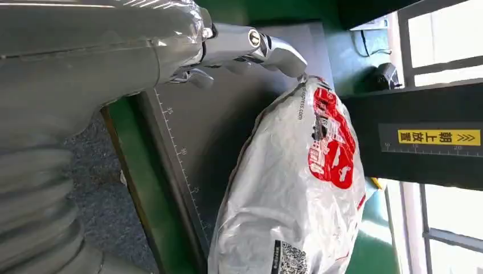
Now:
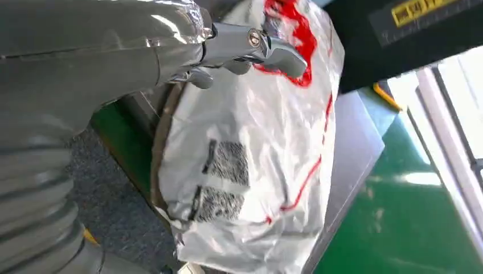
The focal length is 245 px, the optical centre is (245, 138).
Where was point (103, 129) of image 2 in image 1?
[132, 172]
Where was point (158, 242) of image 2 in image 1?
[121, 237]
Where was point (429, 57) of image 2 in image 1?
[416, 177]
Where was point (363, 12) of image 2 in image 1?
[375, 119]
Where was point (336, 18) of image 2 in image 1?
[352, 113]
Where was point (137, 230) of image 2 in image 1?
[104, 221]
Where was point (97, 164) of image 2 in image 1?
[85, 146]
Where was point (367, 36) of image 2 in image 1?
[373, 138]
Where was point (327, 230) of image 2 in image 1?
out of view
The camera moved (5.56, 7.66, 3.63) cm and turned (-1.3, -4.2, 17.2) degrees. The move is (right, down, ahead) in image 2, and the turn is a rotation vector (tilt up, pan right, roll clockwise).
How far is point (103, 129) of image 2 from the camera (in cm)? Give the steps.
Same point in image 1: (132, 172)
Lens distortion: small
Corrected for the turn = (132, 172) rotated by (1.3, 4.2, -17.2) degrees = (167, 194)
Shift in y = 194 - 129 = 65 px
Pixels from centre = 194 - 138 = 56 px
Depth = (focal length · move down - pixels from centre · move ahead) / shift = (245 · 7.66 - 56 · 3.63) / 65 = (1876.7 - 203.28) / 65 = 1673.42 / 65 = 25.7 cm
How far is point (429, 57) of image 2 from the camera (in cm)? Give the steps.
Same point in image 1: (416, 177)
Lens distortion: small
Corrected for the turn = (416, 177) rotated by (1.3, 4.2, -17.2) degrees = (447, 116)
Shift in y = 116 - 57 = 59 px
Pixels from centre = 116 - 138 = -22 px
Depth = (focal length · move down - pixels from centre · move ahead) / shift = (245 · 7.66 - (-22) · 3.63) / 59 = (1876.7 - (-79.86)) / 59 = 1956.56 / 59 = 33.2 cm
